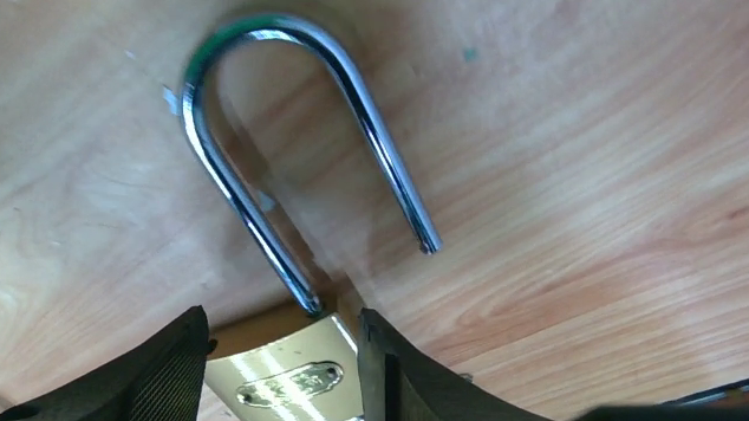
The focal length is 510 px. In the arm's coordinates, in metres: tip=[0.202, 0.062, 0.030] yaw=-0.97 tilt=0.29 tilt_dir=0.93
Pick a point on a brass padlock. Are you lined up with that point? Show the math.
Brass padlock: pixel (281, 379)
Going straight down, the gripper lands at: (288, 297)
Offset right in the image ~ -0.002 m
Offset up in the image ~ -0.028 m
Image right, in the arm's axes = (cos(yaw), sin(yaw)) = (cos(-0.97), sin(-0.97)) = (0.565, -0.825)
Image up, in the arm's axes = (-sin(yaw), cos(yaw)) = (0.825, 0.565)
Move = offset right * image right + offset up * image up = -0.002 * (0.565, -0.825) + (-0.028) * (0.825, 0.565) = (-0.024, -0.014) m
Target = tip + move = (0.202, 0.062) + (-0.024, -0.014) = (0.178, 0.048) m
Distance to move = sqrt((-0.024)**2 + (-0.014)**2) = 0.028 m
Lined up (within 0.02 m)? 0.028 >= 0.02, so no
